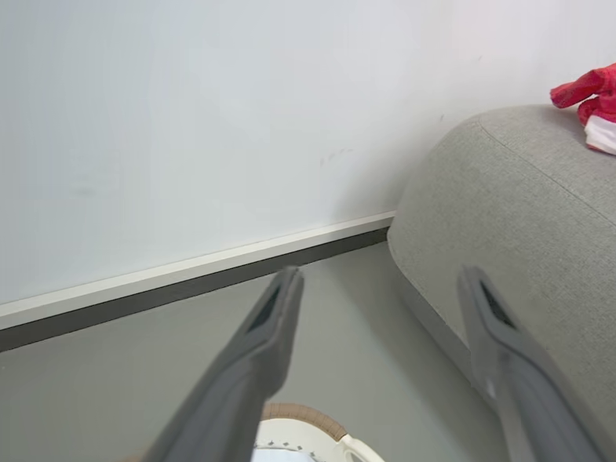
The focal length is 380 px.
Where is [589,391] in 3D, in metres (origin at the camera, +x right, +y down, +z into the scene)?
(0.269, 0.154, 0.321)

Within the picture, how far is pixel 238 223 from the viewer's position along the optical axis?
1.799ft

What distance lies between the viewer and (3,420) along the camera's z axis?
0.431m

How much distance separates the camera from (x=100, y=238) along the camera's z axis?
1.523 ft

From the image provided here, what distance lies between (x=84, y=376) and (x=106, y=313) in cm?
8.2

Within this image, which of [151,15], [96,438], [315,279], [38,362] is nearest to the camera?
[151,15]

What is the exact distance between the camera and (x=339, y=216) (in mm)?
646

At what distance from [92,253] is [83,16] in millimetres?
250

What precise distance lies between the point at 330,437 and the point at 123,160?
1.091 ft

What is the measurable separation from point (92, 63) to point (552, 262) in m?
0.451

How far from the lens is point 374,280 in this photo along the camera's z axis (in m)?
0.671

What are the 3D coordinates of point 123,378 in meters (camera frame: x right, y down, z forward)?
(-0.217, 0.176, 0.484)

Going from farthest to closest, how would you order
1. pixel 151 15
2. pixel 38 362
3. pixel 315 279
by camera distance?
pixel 315 279, pixel 38 362, pixel 151 15

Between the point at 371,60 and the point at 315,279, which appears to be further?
the point at 315,279

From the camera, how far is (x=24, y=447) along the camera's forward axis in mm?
414

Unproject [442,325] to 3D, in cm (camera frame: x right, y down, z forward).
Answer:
(18.4, 13.0, 49.9)

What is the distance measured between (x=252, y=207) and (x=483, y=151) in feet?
1.006

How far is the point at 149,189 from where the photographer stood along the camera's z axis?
45.3 centimetres

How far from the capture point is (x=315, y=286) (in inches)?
25.11

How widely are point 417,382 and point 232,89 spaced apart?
447 millimetres

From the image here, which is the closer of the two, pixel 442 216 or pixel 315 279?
pixel 442 216

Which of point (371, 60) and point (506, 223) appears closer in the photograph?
point (506, 223)

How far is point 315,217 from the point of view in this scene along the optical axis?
24.32 inches
